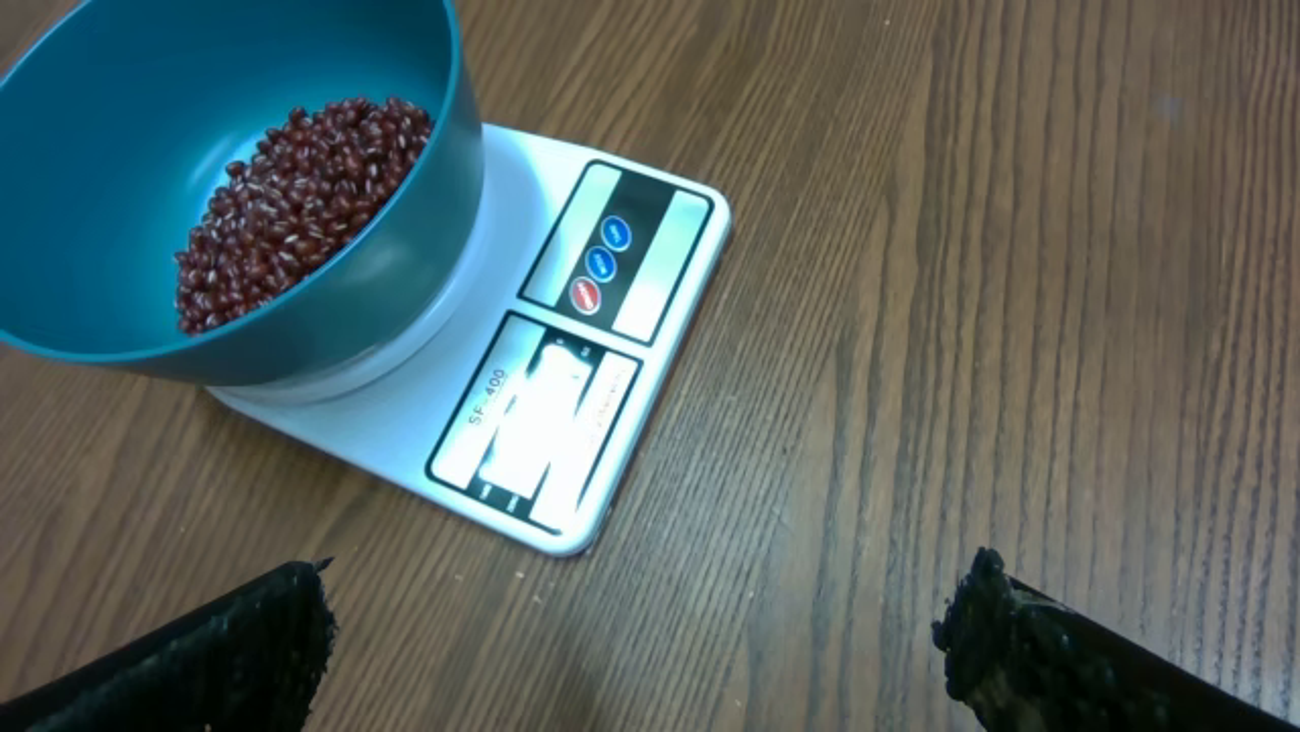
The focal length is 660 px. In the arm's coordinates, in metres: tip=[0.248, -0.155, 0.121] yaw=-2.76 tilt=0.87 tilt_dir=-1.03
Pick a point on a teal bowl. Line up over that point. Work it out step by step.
Teal bowl: pixel (147, 92)
Going straight down, the gripper lands at: (721, 628)
Offset right in the picture ~ -0.205 m
Offset up in the picture ~ 0.185 m
Picture right, in the arm's axes = (cos(yaw), sin(yaw)) = (cos(-2.76), sin(-2.76)) = (-0.928, -0.372)
Picture up, in the arm's axes = (-sin(yaw), cos(yaw)) = (0.372, -0.928)
Move = offset right * picture right + offset up * picture up = -0.205 * (-0.928, -0.372) + 0.185 * (0.372, -0.928) = (0.259, -0.095) m
Target = tip + move = (0.248, -0.155) + (0.259, -0.095) = (0.507, -0.250) m
Distance to move = sqrt(0.259**2 + (-0.095)**2) = 0.276 m
Already lined up (within 0.02 m)? 0.276 >= 0.02, so no
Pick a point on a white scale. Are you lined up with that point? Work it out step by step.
White scale: pixel (490, 409)
Going straight down, the gripper lands at: (721, 628)
Offset right in the picture ~ -0.079 m
Offset up in the picture ~ 0.072 m
Picture right, in the arm's axes = (cos(yaw), sin(yaw)) = (cos(-2.76), sin(-2.76)) = (-0.928, -0.372)
Picture up, in the arm's axes = (-sin(yaw), cos(yaw)) = (0.372, -0.928)
Move = offset right * picture right + offset up * picture up = -0.079 * (-0.928, -0.372) + 0.072 * (0.372, -0.928) = (0.100, -0.037) m
Target = tip + move = (0.248, -0.155) + (0.100, -0.037) = (0.348, -0.192) m
Distance to move = sqrt(0.100**2 + (-0.037)**2) = 0.107 m
Lined up (within 0.02 m)? 0.107 >= 0.02, so no
